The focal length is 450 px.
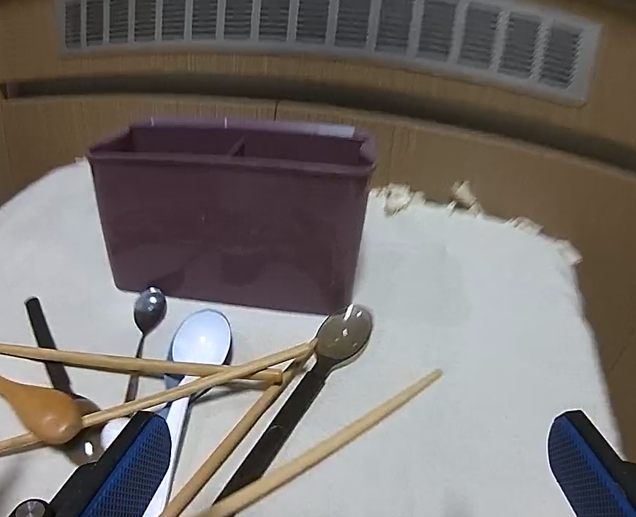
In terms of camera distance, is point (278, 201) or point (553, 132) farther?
point (553, 132)

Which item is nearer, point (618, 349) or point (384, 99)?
point (384, 99)

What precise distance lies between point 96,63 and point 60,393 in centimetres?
40.9

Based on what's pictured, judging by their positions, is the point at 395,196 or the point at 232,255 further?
the point at 395,196

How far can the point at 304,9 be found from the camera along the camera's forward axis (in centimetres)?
37.3

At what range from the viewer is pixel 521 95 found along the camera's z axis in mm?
359

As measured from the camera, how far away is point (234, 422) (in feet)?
0.74

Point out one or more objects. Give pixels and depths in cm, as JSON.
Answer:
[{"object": "purple two-compartment utensil holder", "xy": [231, 231], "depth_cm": 27.5}, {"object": "small metal spoon", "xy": [148, 308], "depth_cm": 28.8}, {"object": "white plastic spoon", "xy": [197, 348], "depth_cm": 25.0}, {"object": "black-handled metal spoon", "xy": [343, 334], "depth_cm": 27.2}, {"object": "wooden spoon", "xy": [33, 404], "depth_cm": 19.7}, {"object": "white cloth", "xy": [472, 340], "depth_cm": 28.7}]

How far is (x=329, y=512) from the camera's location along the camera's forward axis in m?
0.18

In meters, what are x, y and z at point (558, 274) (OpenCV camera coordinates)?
(0.214, 0.013, 0.361)

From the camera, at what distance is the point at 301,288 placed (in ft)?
0.96

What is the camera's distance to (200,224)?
0.903ft

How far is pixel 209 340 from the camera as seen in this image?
10.01 inches

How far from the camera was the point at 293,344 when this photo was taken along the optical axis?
0.915 ft

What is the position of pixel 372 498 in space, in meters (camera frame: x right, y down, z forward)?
(0.024, 0.113, 0.190)

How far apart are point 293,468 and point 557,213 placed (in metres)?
0.35

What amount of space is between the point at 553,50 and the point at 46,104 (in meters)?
0.59

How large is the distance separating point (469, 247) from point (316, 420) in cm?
22.9
